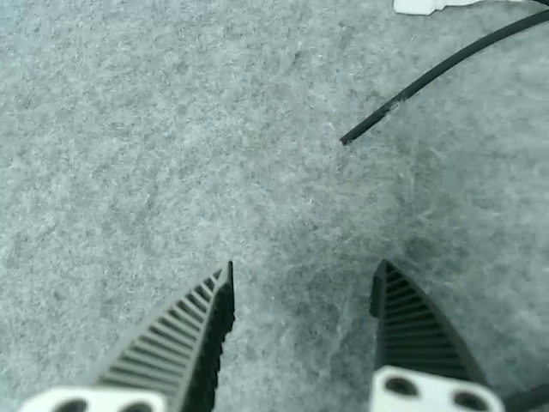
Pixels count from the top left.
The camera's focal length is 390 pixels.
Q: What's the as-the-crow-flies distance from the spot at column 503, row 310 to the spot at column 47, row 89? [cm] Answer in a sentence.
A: Going straight from the spot at column 503, row 310 to the spot at column 47, row 89 covers 27.8 cm.
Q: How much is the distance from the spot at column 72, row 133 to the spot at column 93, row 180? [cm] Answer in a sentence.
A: The vector from the spot at column 72, row 133 to the spot at column 93, row 180 has a length of 3.9 cm.
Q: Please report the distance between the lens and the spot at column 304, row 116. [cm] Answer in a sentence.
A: Measured from the camera, the spot at column 304, row 116 is 19.7 cm away.
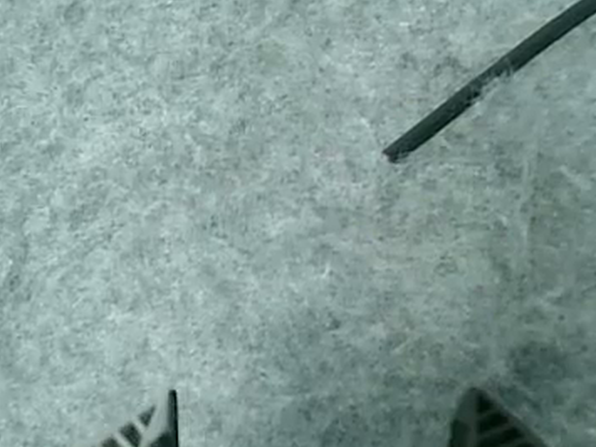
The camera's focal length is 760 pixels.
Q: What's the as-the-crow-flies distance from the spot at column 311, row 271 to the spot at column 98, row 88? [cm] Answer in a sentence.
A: Going straight from the spot at column 311, row 271 to the spot at column 98, row 88 covers 8.6 cm.
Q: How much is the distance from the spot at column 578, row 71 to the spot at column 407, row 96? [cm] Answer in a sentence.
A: The vector from the spot at column 578, row 71 to the spot at column 407, row 96 has a length of 4.1 cm.
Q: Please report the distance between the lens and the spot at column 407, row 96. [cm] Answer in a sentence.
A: Measured from the camera, the spot at column 407, row 96 is 19.7 cm away.
